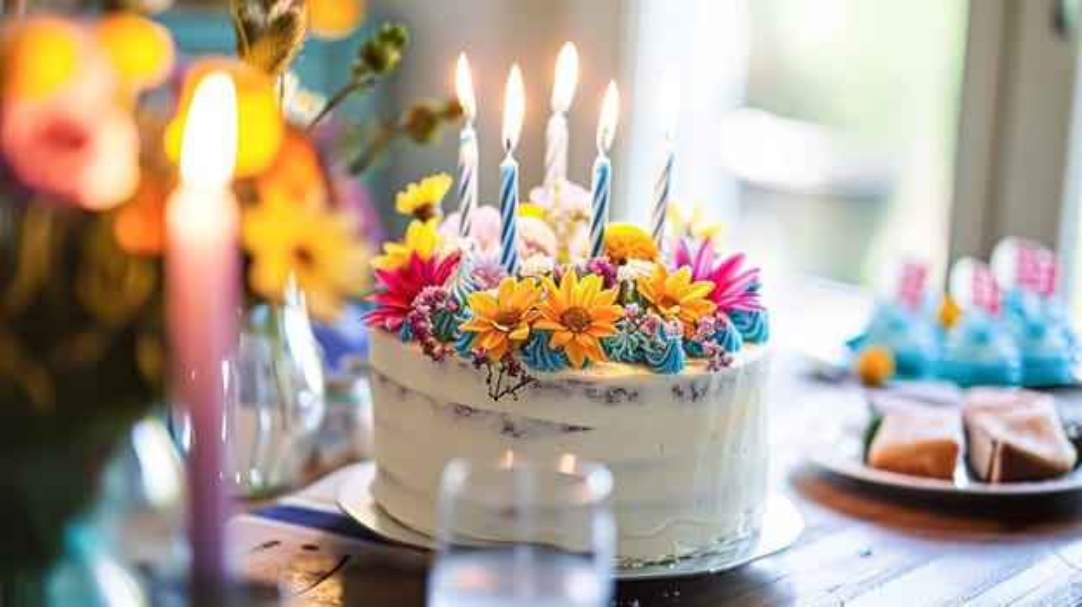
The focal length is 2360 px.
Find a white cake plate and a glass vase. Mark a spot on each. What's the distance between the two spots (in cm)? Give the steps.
White cake plate: pixel (692, 566), depth ≈ 105.1 cm
Glass vase: pixel (269, 399), depth ≈ 114.2 cm
Difference across the image ≈ 21.1 cm
Depth difference = 114.2 - 105.1 = 9.1 cm
Total distance = √(difference across the image² + depth difference²) = √(21.1² + 9.1²) = 23.0 cm
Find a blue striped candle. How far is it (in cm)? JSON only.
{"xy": [508, 214], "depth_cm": 108.0}
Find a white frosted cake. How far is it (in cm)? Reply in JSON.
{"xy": [576, 375], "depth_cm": 103.0}
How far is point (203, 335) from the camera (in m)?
0.771
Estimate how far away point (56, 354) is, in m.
0.795
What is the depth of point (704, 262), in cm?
110.2
